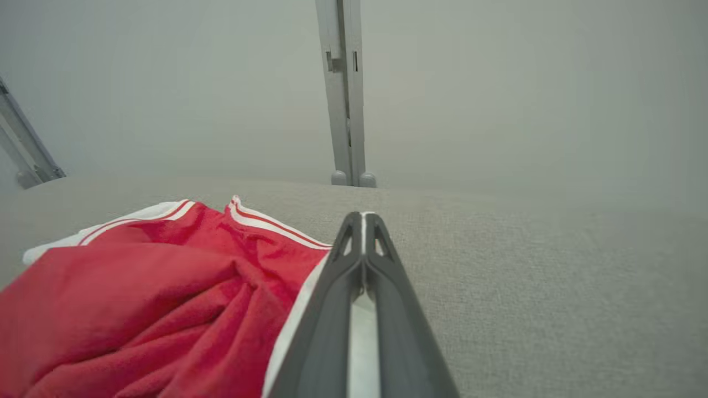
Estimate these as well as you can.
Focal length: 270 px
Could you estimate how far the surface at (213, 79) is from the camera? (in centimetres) roughly 61.1 cm
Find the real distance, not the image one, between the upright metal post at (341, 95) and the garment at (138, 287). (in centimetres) roughly 51.2 cm
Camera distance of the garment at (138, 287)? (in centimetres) roughly 15.0 cm
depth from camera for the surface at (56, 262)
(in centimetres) roughly 17.6 cm
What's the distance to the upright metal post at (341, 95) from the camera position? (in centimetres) roughly 57.7 cm
